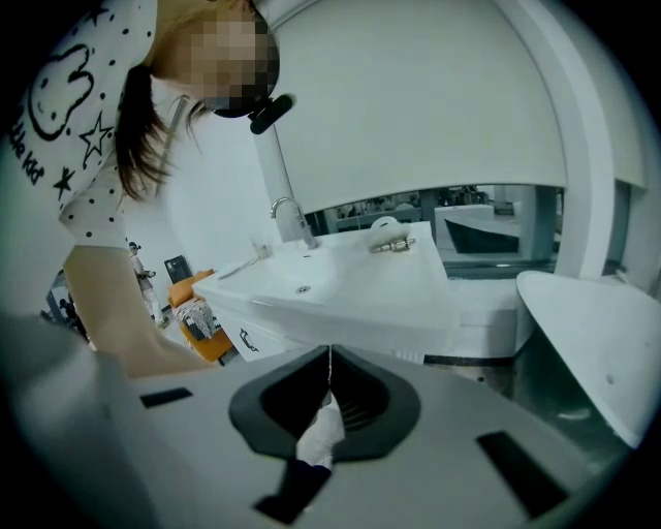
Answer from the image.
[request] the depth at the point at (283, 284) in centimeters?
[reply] 64.7 cm
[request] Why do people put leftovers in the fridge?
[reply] The cold slows the growth of germs, so the food stays safe to eat for longer.
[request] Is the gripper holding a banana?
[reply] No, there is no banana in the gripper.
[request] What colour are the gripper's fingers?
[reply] Black
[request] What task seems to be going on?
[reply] The gripper seems to be handling a small white item near a bathroom washbasin.
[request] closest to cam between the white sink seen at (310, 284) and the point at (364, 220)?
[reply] The white sink seen at (310, 284)
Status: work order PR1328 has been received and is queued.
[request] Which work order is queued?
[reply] PR1328
